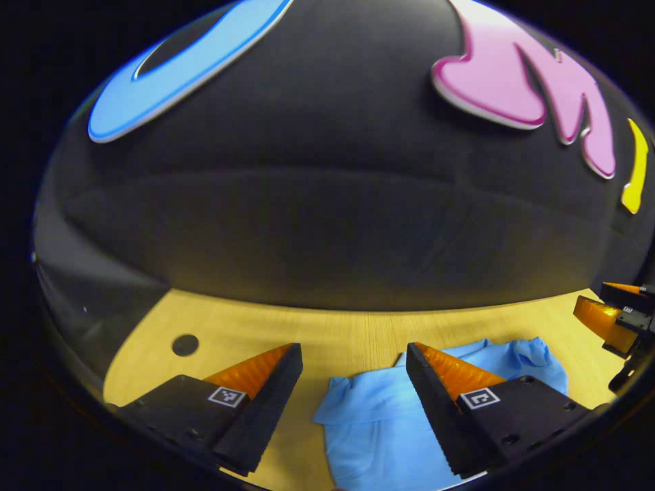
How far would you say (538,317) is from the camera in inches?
9.58

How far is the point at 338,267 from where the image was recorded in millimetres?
224

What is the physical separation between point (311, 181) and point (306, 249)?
0.258 ft

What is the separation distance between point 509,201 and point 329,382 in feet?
1.00

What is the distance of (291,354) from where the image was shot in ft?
0.42

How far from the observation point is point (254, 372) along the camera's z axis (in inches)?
3.81

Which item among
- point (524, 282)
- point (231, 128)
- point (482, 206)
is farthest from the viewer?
point (524, 282)

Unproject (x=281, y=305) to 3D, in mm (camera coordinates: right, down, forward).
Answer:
(-69, 97, 306)

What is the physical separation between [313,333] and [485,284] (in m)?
0.25

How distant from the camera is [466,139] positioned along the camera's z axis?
0.12 meters

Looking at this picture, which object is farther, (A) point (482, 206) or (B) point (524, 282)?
(B) point (524, 282)

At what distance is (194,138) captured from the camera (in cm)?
13.1

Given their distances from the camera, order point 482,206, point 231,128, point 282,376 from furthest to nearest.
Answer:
point 482,206 > point 231,128 > point 282,376

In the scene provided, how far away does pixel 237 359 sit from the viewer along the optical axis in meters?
0.26

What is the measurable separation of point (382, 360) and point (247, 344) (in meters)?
0.19

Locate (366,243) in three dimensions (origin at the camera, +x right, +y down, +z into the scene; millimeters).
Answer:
(35, -2, 197)

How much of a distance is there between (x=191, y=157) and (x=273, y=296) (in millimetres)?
216

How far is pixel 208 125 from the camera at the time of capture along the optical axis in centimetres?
12.5

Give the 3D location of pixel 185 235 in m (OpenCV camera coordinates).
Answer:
(-0.160, -0.013, 0.208)

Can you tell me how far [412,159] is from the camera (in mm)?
137

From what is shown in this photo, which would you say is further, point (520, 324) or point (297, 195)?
point (520, 324)

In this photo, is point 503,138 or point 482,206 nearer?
point 503,138
